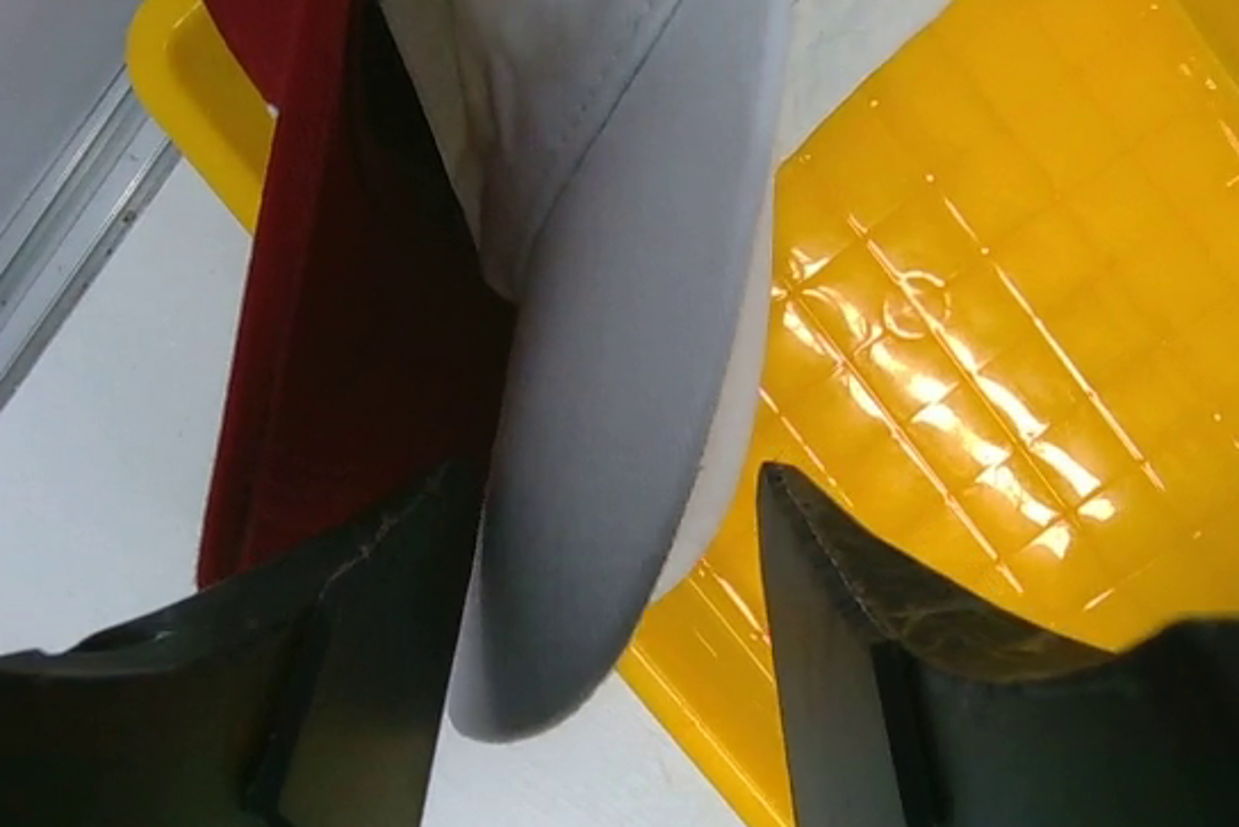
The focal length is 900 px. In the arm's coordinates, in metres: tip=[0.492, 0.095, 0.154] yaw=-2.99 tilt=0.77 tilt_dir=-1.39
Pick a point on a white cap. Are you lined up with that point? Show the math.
White cap: at (618, 101)
Where the gripper would land if it went straight down: (613, 482)
Error right in the picture ≈ 0.003 m
Error up in the picture ≈ 0.057 m
Picture right, in the arm's axes = (cos(yaw), sin(yaw)) = (cos(-2.99), sin(-2.99)) = (-0.989, -0.151)
Picture up, in the arm's axes = (-sin(yaw), cos(yaw)) = (0.151, -0.989)
Move = error right · picture right + error up · picture up = 0.003 · (-0.989, -0.151) + 0.057 · (0.151, -0.989) = (0.006, -0.057) m
New position = tip + move = (0.492, 0.095) + (0.006, -0.057) = (0.498, 0.038) m
Length of the move = √(0.006² + (-0.057)²) = 0.057 m
Lined up (within 0.02 m)? 0.057 ≥ 0.02, so no
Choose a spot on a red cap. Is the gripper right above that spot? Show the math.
Red cap: at (310, 169)
Where the gripper would land if it went straight down: (613, 482)
Error right in the picture ≈ -0.033 m
Error up in the picture ≈ 0.047 m
Picture right, in the arm's axes = (cos(yaw), sin(yaw)) = (cos(-2.99), sin(-2.99)) = (-0.989, -0.151)
Picture up, in the arm's axes = (-sin(yaw), cos(yaw)) = (0.151, -0.989)
Move = error right · picture right + error up · picture up = -0.033 · (-0.989, -0.151) + 0.047 · (0.151, -0.989) = (0.040, -0.041) m
New position = tip + move = (0.492, 0.095) + (0.040, -0.041) = (0.532, 0.054) m
Length of the move = √(0.040² + (-0.041)²) = 0.057 m
Lined up (within 0.02 m)? 0.057 ≥ 0.02, so no
